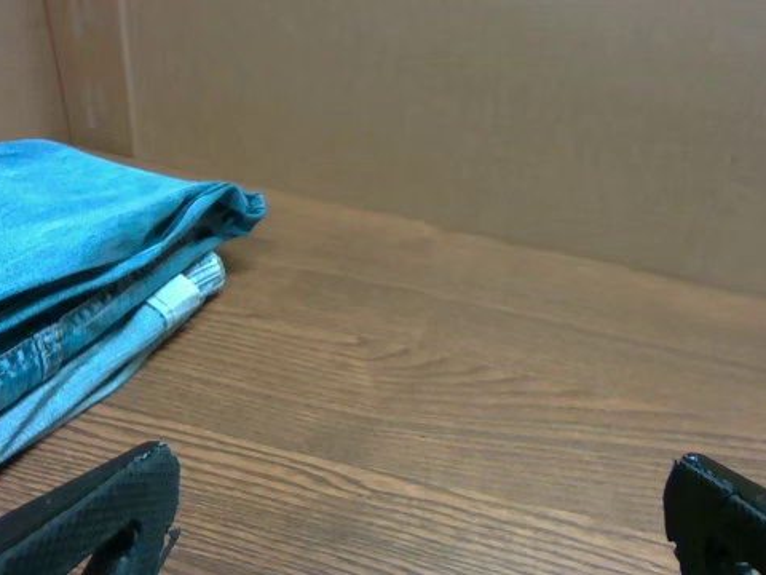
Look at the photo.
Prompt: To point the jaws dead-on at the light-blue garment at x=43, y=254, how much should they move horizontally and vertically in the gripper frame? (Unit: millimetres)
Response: To center the light-blue garment at x=43, y=254 on the tool axis, the gripper moves 206 mm to the left and 32 mm down.

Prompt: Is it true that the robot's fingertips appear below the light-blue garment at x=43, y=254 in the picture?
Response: Yes.

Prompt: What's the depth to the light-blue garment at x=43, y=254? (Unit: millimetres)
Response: The camera is 276 mm from the light-blue garment at x=43, y=254.

